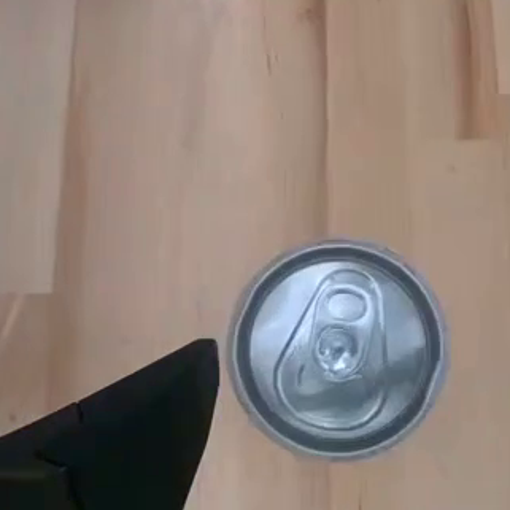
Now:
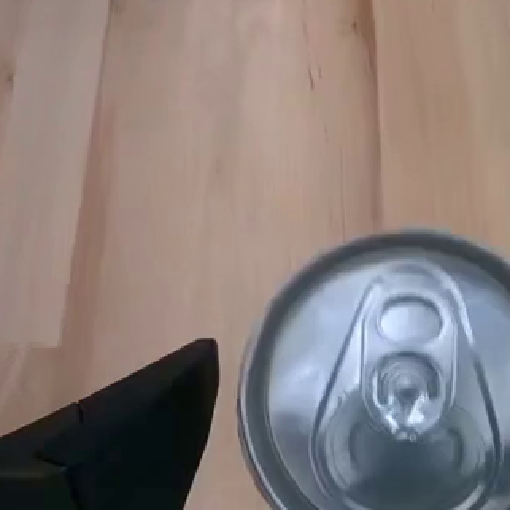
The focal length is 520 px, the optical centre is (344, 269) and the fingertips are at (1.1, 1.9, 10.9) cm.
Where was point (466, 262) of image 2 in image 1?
[386, 272]
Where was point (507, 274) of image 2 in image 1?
[411, 283]
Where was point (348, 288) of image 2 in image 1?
[307, 280]
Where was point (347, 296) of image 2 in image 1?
[306, 285]
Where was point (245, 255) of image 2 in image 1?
[213, 220]
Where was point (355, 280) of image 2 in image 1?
[312, 275]
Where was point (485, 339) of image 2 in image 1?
[390, 321]
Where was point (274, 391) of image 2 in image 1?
[254, 340]
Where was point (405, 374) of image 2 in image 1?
[337, 338]
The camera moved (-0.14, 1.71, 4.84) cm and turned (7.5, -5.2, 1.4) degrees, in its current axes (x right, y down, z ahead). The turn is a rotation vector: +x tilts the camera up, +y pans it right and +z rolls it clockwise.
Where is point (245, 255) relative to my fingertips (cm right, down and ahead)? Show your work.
Match in image 1: (213, 220)
Lens distortion: small
Without the rotation = (213, 220) rotated by (-7.5, 5.2, -1.4) degrees = (262, 291)
Parallax in y = 291 − 255 = 36 px
Pixels from centre = 291 − 269 = 22 px
Depth = (focal length × move down − pixels from centre × move ahead) ÷ parallax = (520 × 1.71 − 22 × 4.84) ÷ 36 = (889.2 − 106.48) ÷ 36 = 782.72 ÷ 36 = 21.7 cm
Right of the camera = (x − centre x) × depth ÷ focal length = (245 − 344) × 21.7 ÷ 520 = -4.1 cm
Down from the camera = (y − centre y) × depth ÷ focal length = (255 − 269) × 21.7 ÷ 520 = -0.6 cm
From the fingertips = (right, down, depth) − fingertips = (-4.1, -0.6, 21.7) − (1.1, 1.9, 10.9) = (-5.2, -2.5, 10.8) cm
Between the fingers? no
